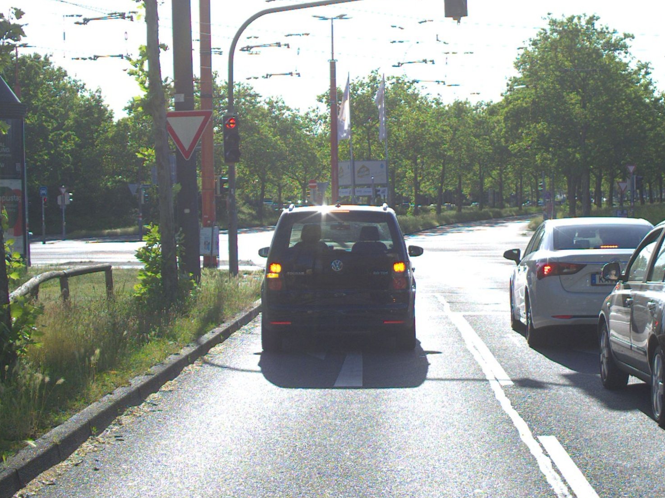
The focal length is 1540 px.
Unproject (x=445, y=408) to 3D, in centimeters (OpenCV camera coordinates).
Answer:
(89, 125, 1219)

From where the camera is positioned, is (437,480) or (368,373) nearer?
(437,480)

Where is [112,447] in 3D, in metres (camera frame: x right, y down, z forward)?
(-1.44, 1.29, 10.16)

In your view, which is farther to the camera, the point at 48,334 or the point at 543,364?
the point at 543,364

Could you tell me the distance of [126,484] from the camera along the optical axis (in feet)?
28.8

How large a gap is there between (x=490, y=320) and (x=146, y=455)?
12649 millimetres

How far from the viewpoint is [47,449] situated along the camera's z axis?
926cm

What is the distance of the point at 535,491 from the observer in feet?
27.9

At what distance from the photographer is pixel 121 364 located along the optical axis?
44.5 feet

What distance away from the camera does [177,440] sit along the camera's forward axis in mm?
10444

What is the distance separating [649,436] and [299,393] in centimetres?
347

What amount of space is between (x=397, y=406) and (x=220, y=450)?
261 cm

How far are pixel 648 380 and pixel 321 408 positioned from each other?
2.64 m

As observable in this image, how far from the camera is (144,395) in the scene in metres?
12.1

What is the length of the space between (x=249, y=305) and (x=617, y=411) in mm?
11087

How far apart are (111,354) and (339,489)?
526 centimetres

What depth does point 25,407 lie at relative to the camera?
1061 cm

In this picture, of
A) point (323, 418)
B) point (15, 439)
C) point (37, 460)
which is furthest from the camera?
point (323, 418)

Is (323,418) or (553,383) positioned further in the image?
(553,383)

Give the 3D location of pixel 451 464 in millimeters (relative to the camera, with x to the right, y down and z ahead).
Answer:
(726, 1302, 9379)

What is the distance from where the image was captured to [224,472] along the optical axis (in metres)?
9.22

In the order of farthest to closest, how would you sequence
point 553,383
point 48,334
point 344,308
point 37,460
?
point 344,308 → point 553,383 → point 48,334 → point 37,460

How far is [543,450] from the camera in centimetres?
1006
